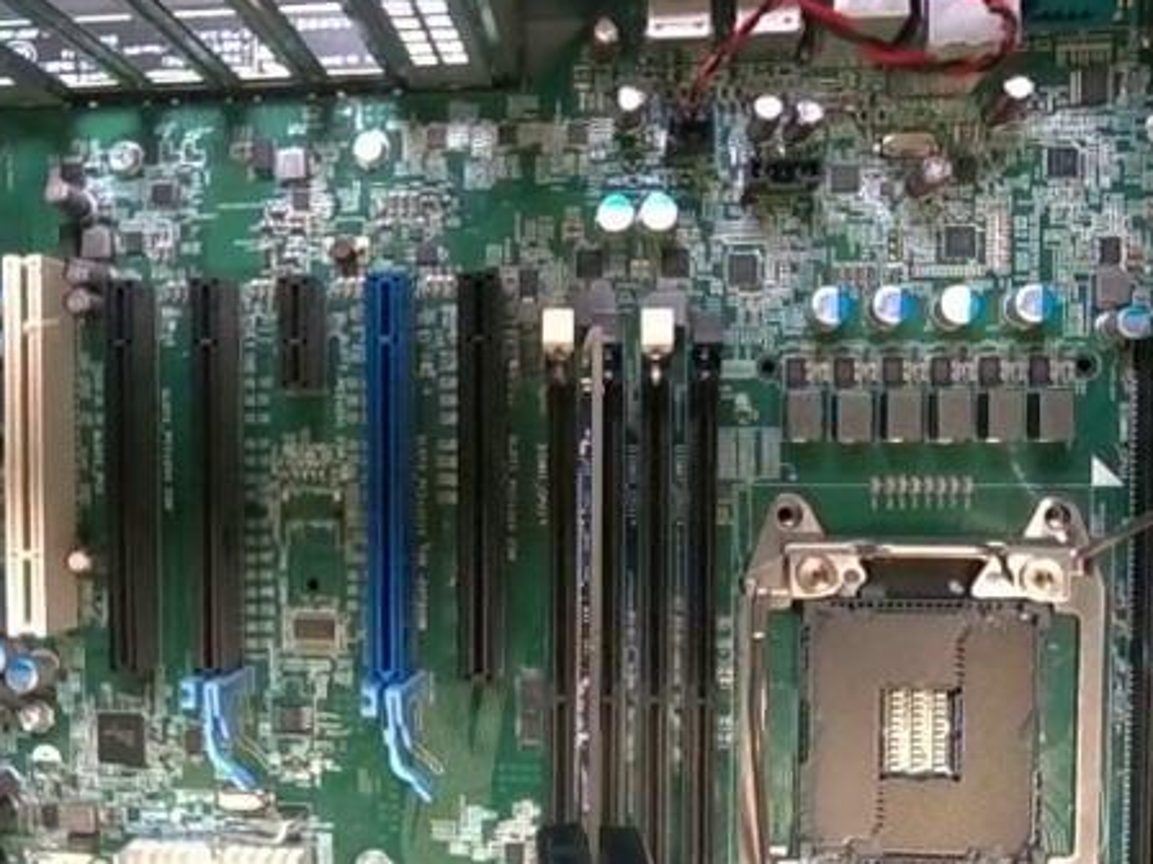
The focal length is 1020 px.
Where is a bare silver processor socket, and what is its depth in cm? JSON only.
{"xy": [922, 721], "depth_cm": 22.1}
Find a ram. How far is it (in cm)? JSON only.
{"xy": [590, 595], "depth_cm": 22.6}
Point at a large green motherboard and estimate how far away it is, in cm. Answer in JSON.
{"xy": [307, 567], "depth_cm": 23.6}
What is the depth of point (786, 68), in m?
0.220
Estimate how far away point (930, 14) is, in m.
0.189
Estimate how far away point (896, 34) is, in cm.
20.0
